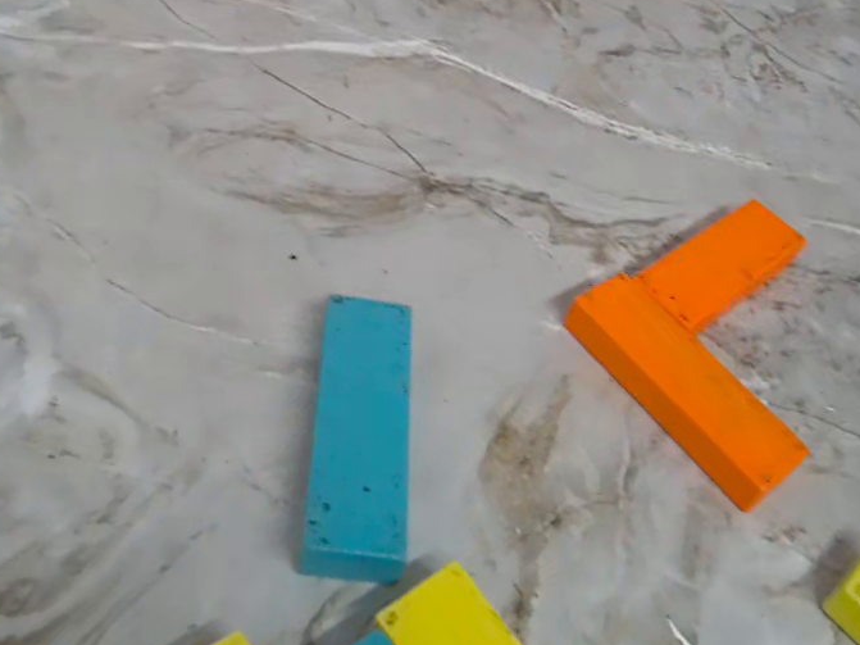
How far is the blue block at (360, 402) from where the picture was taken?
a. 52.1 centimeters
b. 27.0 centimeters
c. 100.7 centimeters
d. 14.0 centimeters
b
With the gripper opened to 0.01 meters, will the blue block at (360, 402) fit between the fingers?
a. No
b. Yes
a
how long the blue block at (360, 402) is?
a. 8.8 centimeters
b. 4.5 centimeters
a
